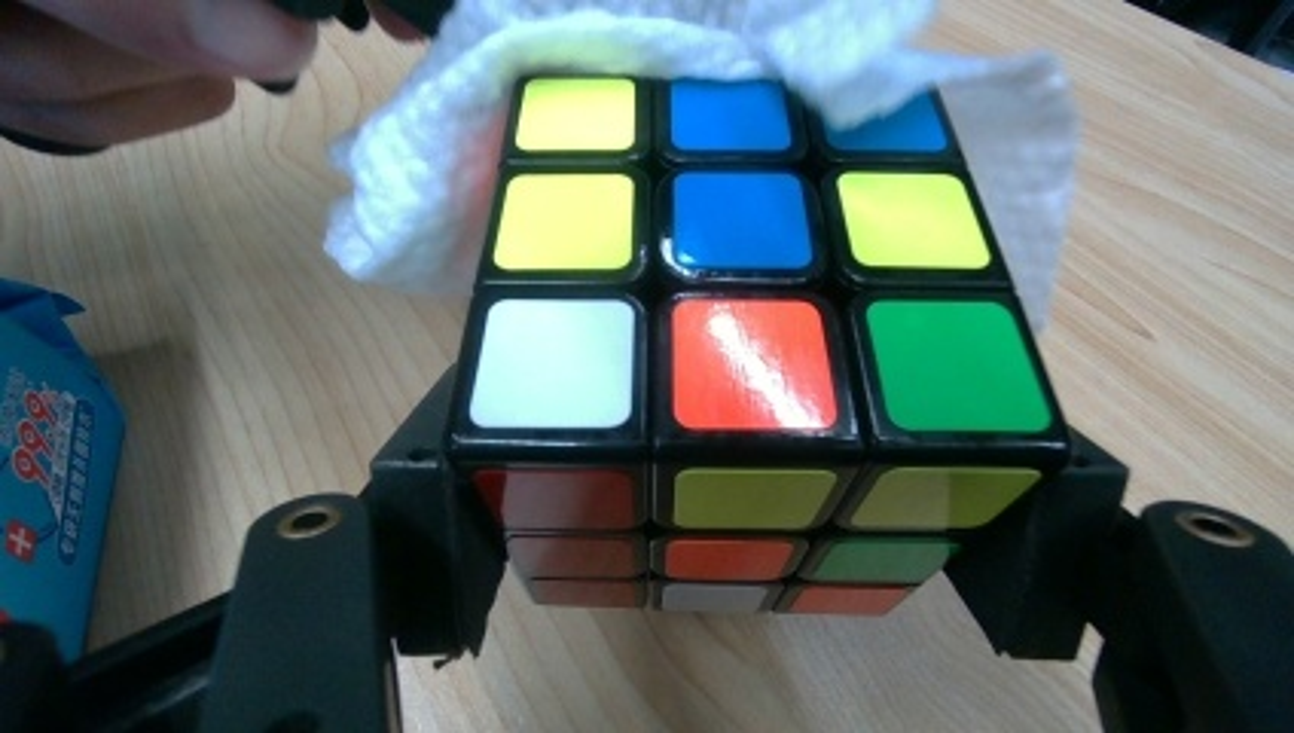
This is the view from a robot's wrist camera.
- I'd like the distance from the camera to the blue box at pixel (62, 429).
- 138 mm
